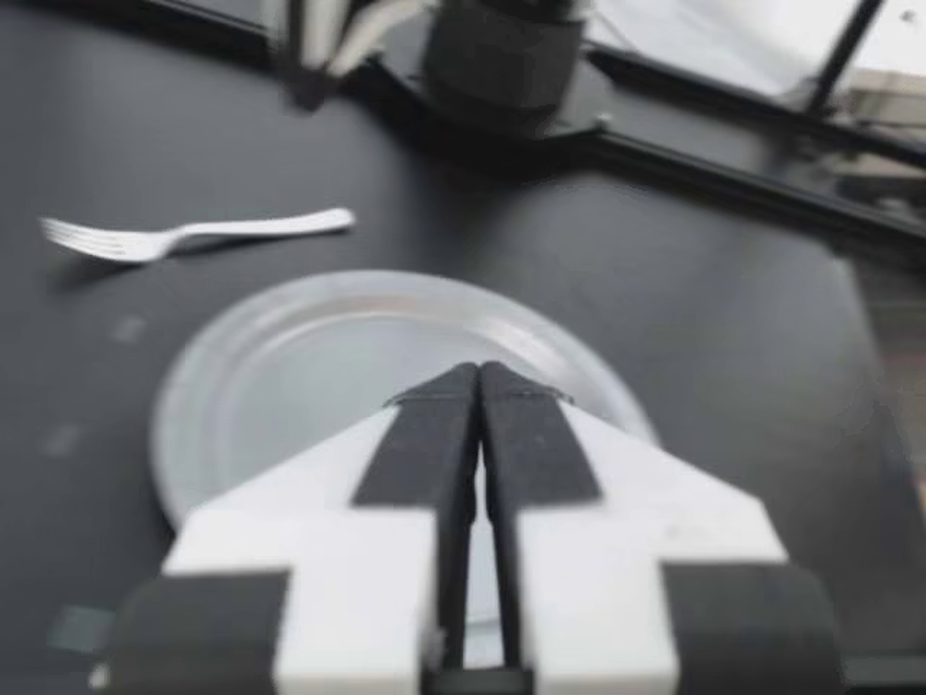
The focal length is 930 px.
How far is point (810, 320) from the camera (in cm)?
66.8
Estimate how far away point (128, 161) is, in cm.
58.8
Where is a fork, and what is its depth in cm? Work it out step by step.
Position in the image: (190, 233)
Opposite edges: (53, 242), (336, 232)
Size in pixels = √((336 − 53)² + (242 − 232)²) = 283 px
True size ≈ 16.4 cm
Distance from the camera = focal length × true size / size in pixels = 930 × 16.4 / 283 = 53.9 cm
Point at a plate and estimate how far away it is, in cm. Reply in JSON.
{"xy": [190, 420], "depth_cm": 43.8}
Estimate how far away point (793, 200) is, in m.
0.771
